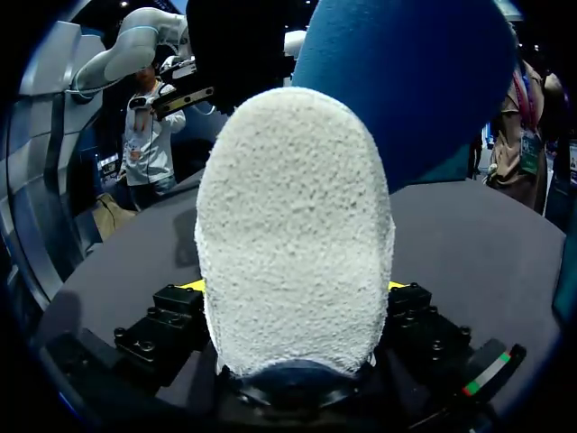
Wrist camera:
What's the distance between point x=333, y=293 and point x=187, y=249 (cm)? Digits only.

22.4

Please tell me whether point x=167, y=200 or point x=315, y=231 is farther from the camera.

point x=167, y=200

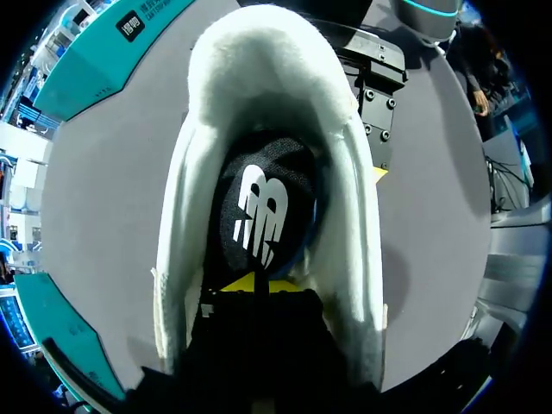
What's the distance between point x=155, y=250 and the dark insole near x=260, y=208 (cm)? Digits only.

11.8

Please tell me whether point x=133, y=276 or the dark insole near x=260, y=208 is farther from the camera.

point x=133, y=276

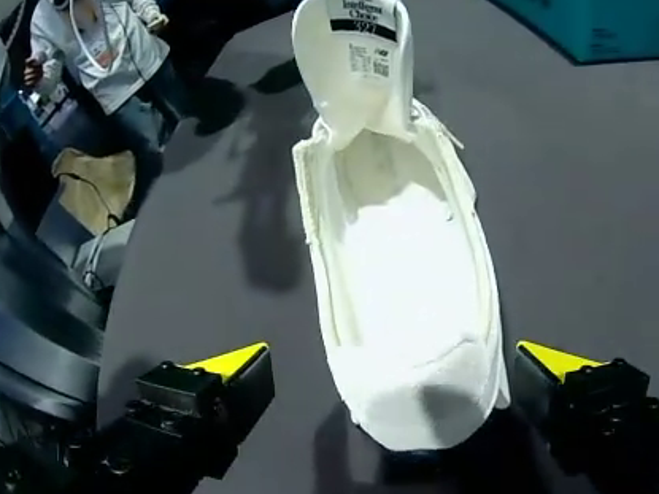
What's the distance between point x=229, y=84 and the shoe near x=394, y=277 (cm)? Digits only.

52.3

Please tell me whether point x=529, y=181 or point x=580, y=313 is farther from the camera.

point x=529, y=181

